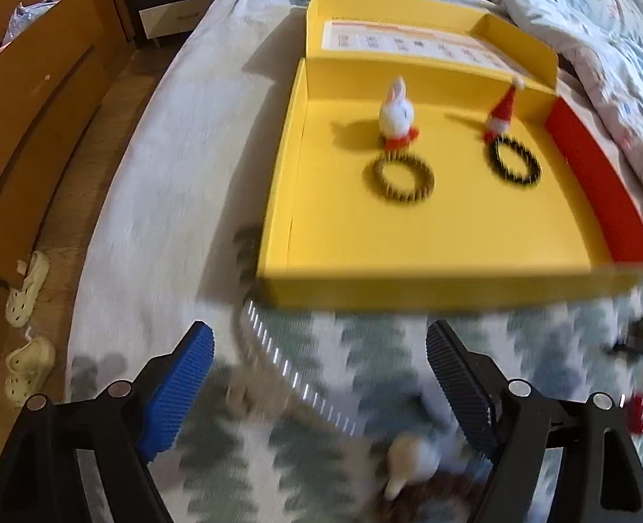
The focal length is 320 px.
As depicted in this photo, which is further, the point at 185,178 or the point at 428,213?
the point at 185,178

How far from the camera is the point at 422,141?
294mm

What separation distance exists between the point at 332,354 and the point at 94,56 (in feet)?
3.84

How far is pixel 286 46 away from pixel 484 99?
0.27 metres

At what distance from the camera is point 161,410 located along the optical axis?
0.237ft

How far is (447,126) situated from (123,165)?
36.7 cm

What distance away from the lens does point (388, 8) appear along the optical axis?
414 mm

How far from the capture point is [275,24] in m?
0.41

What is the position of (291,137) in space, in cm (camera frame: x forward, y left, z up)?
(23.8, 2.3, 9.6)

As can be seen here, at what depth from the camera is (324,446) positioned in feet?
0.61

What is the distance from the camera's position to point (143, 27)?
3.454ft

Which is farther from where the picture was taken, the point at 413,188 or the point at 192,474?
the point at 413,188

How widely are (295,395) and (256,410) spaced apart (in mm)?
25

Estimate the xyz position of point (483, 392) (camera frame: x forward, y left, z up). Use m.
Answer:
(0.073, -0.043, -0.035)

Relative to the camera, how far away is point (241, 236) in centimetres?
24.3

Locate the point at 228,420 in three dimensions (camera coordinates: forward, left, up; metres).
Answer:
(0.188, 0.060, -0.105)

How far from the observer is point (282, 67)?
1.119 ft

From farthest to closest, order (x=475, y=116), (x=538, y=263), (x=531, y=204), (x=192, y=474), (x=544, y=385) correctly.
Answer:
(x=475, y=116)
(x=531, y=204)
(x=538, y=263)
(x=544, y=385)
(x=192, y=474)

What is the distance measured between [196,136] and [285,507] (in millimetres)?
333

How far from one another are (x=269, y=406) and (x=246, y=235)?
129 millimetres

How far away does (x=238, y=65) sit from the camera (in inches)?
13.81

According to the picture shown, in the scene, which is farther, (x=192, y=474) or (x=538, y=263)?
(x=538, y=263)

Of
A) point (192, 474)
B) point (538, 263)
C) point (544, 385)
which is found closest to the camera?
point (192, 474)
